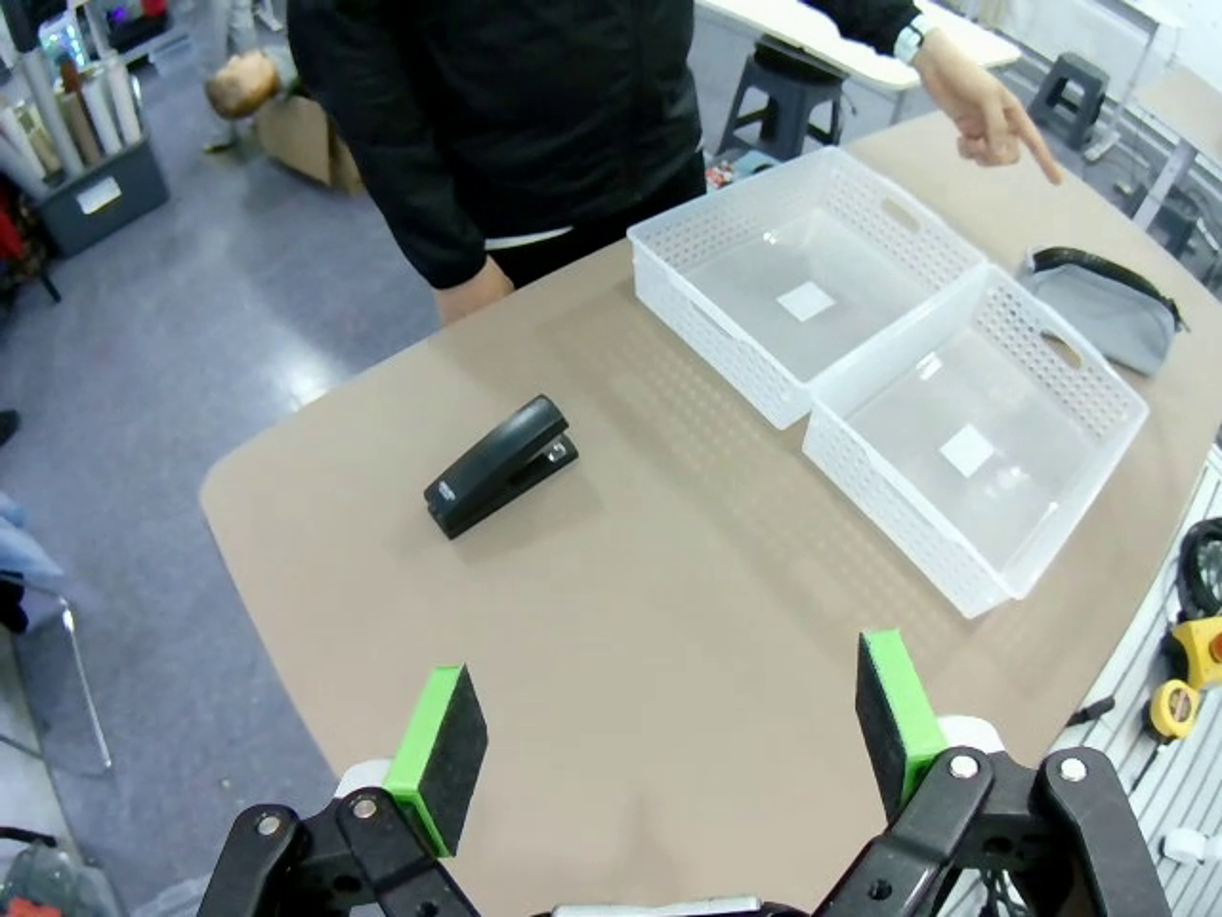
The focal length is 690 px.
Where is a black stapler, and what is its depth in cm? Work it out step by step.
Position in the image: (527, 447)
Endpoints: (430, 512), (566, 421)
Apparent span = sqrt((566 - 430)^2 + (512 - 421)^2) = 164 px
Physical span ≈ 11.6 cm
Distance from the camera = focal length * physical span / apparent span = 690 * 11.6 / 164 = 48.8 cm
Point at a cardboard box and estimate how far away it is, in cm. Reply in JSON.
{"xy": [294, 132], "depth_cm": 199.8}
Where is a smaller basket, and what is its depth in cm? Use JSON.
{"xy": [978, 425], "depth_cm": 57.3}
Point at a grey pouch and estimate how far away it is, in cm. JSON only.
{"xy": [1117, 310], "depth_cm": 61.1}
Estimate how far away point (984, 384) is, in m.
0.598
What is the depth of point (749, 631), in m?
0.470
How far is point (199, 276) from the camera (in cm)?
192.5
